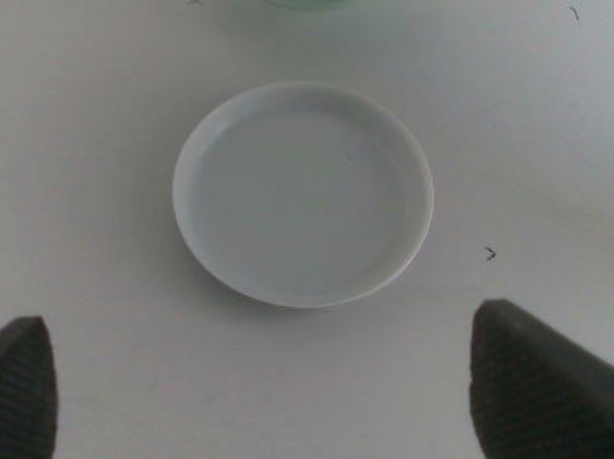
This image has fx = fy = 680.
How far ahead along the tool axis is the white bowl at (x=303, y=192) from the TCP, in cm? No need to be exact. 39 cm
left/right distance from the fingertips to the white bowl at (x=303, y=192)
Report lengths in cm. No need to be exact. right: 4 cm
